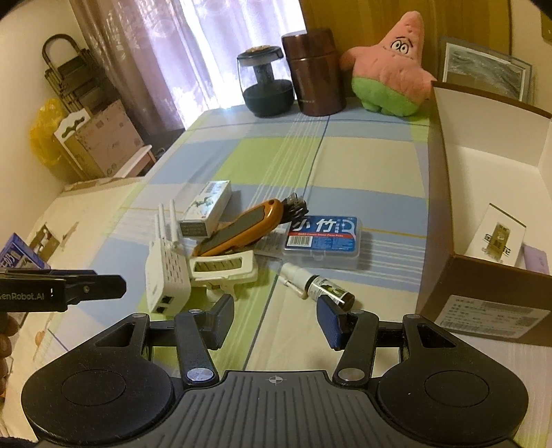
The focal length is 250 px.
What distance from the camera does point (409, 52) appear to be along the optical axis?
0.363m

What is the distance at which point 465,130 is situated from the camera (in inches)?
12.85

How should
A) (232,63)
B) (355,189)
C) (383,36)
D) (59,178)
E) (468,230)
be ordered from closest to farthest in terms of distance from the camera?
(468,230) → (355,189) → (383,36) → (232,63) → (59,178)

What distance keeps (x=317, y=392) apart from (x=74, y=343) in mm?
427

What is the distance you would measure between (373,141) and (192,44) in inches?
58.67

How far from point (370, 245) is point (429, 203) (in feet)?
0.340

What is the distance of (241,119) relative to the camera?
60.4cm

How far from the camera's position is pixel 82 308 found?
0.335 metres

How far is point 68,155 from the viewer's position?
4.238 ft

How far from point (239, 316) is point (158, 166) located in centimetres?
44.3

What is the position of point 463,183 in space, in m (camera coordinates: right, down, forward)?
(0.282, -0.083, 0.305)

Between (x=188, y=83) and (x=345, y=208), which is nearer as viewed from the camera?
(x=345, y=208)

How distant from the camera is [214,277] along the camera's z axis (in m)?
0.283

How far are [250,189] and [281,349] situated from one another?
0.260m

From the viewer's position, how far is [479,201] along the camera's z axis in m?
0.278

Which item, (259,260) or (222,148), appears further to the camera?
(222,148)

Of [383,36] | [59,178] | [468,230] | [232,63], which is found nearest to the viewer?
[468,230]

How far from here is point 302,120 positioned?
528 millimetres

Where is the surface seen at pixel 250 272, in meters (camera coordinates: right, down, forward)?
(-0.027, 0.037, 0.282)

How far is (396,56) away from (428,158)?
215 millimetres

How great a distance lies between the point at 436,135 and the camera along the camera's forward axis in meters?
0.250

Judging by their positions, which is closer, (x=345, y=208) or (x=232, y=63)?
(x=345, y=208)

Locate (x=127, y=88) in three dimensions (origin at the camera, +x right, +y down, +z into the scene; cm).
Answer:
(-120.0, -122.7, 160.1)
